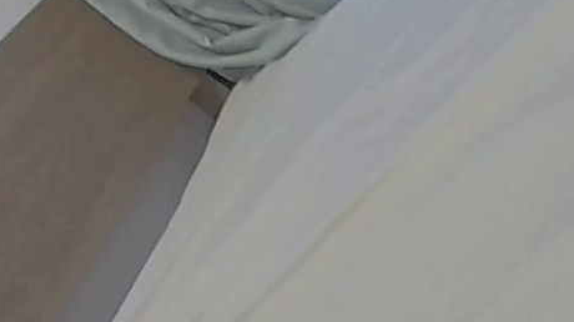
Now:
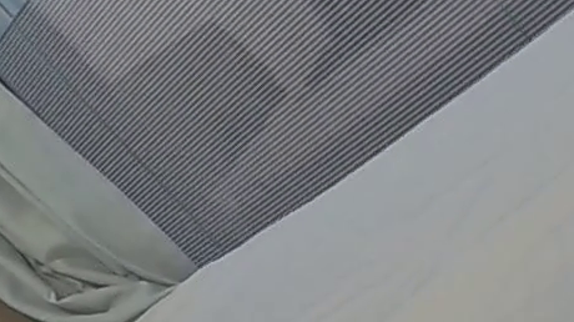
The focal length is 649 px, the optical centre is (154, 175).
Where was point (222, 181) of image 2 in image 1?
out of view
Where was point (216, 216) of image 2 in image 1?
out of view
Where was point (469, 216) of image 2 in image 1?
out of view
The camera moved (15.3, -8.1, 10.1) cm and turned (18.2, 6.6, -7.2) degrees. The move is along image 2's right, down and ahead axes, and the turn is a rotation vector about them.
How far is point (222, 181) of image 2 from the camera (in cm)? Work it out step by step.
In image 1: out of view, so can't triangulate
Depth by eye ≈ 126.3 cm
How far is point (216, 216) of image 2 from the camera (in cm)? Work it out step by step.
In image 1: out of view, so can't triangulate
Depth by eye ≈ 129.6 cm
